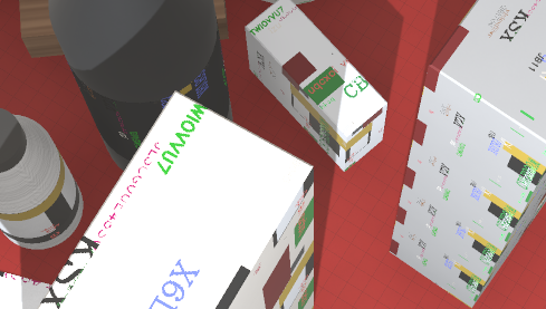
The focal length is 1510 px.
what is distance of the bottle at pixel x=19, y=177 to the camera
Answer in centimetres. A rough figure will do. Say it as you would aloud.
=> seventy-six centimetres
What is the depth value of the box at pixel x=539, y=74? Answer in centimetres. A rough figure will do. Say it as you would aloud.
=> fifty-six centimetres
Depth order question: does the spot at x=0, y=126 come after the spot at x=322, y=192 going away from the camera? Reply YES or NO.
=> NO
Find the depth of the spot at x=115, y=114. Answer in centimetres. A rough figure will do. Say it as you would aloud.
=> seventy-five centimetres
